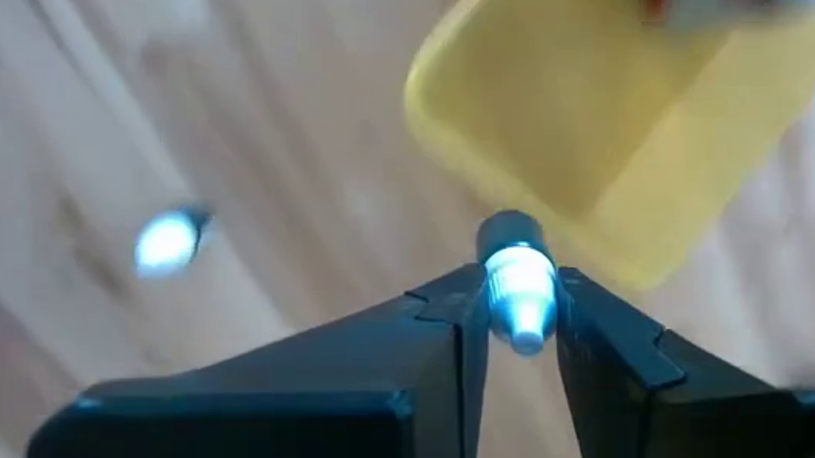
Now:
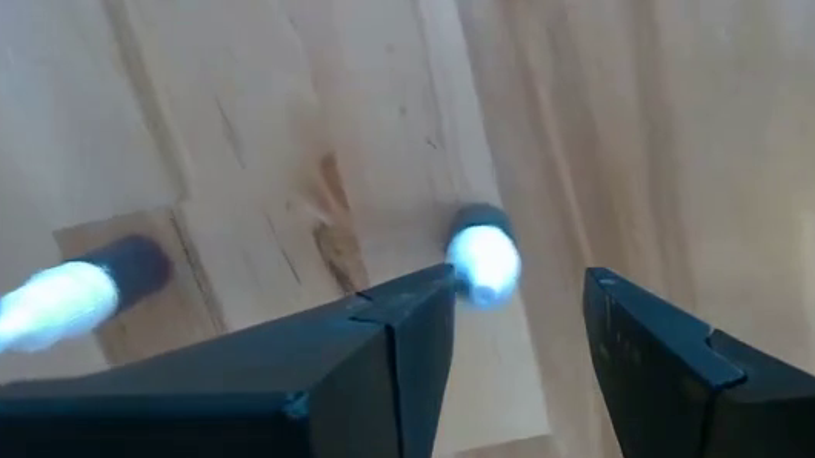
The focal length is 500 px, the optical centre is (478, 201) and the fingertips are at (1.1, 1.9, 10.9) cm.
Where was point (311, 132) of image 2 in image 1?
[50, 184]
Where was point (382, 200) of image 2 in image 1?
[117, 207]
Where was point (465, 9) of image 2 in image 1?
[133, 86]
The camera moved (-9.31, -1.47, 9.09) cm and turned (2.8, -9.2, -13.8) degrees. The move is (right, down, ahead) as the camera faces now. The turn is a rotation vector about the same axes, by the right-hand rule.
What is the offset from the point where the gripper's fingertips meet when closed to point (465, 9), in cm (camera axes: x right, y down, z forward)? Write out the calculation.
Same point in image 1: (133, 86)
Lens distortion: small
With the camera's turn undone = (133, 86) rotated by (-2.8, 9.2, 13.8) degrees = (273, 58)
Parallax in x = 273 − 465 = -192 px
Pixels from centre = 273 − 478 = -205 px
Depth = (focal length × move right − pixels from centre × move ahead) / parallax = (500 × (-9.31) − (-205) × 9.09) / (-192) = (-4655 − (-1863.45)) / (-192) = -2791.55 / (-192) = 14.5 cm
Right of the camera = (x − centre x) × depth / focal length = (465 − 478) × 14.5 / 500 = -0.4 cm
Down from the camera = (y − centre y) × depth / focal length = (9 − 201) × 14.5 / 500 = -5.6 cm
Offset = (right, down, depth) − fingertips = (-0.4, -5.6, 14.5) − (1.1, 1.9, 10.9) = (-1.5, -7.5, 3.6) cm
Between the fingers? no
